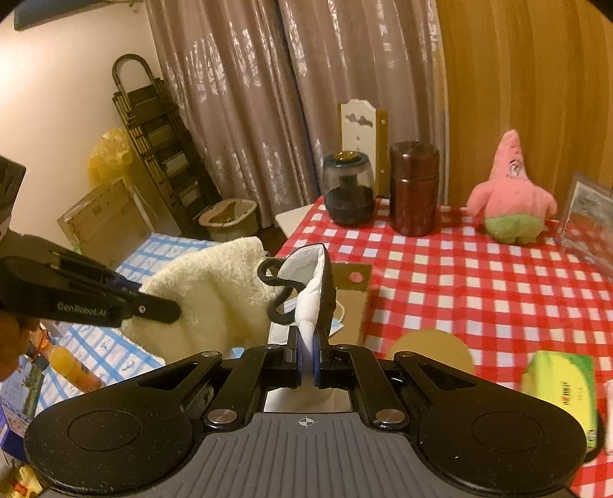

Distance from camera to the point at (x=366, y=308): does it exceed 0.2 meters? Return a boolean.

true

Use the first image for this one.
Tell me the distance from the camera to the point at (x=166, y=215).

1.95 meters

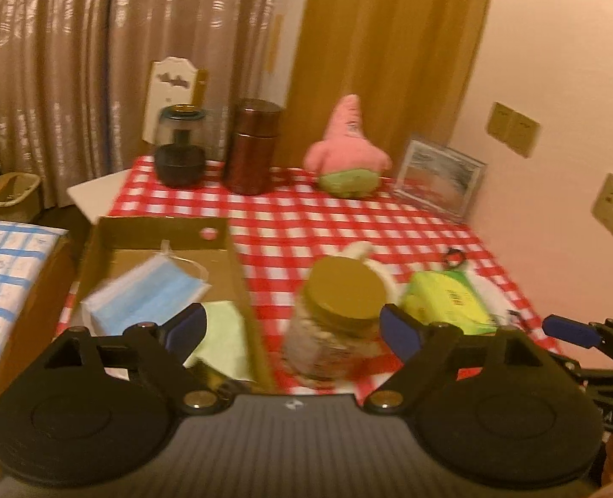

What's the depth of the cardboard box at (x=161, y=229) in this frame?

0.46 meters

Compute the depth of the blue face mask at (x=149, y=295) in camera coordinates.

0.38 meters

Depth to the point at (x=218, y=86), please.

1.37 meters

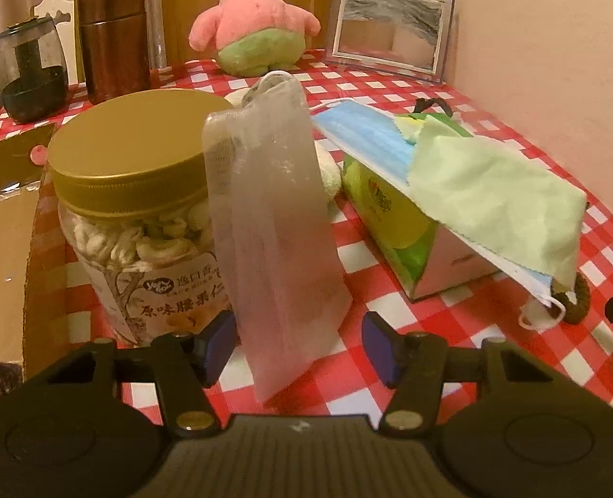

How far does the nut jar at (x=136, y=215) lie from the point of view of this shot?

0.12 meters

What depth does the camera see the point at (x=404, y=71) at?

0.57 meters

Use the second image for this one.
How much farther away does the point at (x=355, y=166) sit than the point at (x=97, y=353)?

0.62 meters

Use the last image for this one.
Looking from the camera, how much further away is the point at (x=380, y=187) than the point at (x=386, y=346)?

0.14 meters

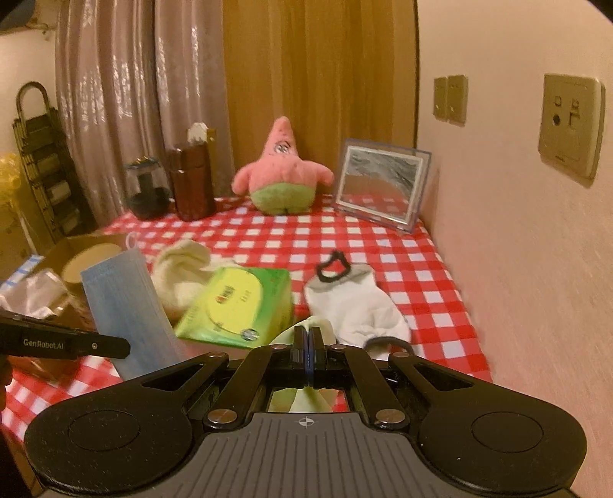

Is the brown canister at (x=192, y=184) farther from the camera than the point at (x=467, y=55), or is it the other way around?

the brown canister at (x=192, y=184)

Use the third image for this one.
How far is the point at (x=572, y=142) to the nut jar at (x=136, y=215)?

0.53 meters

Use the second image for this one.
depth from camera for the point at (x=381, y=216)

0.73 meters

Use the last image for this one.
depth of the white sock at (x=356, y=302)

0.35 meters

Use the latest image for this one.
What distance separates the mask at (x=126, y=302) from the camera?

0.21 meters

